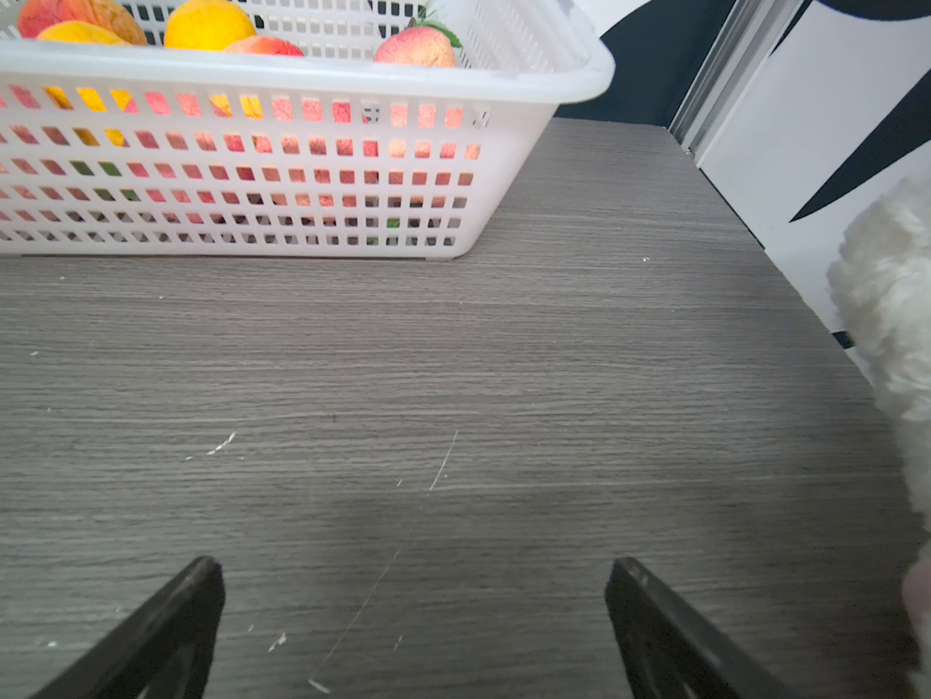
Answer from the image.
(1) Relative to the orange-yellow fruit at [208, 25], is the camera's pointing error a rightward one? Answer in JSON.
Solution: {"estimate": "yes"}
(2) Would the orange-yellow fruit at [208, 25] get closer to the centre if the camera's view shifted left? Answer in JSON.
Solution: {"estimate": "yes"}
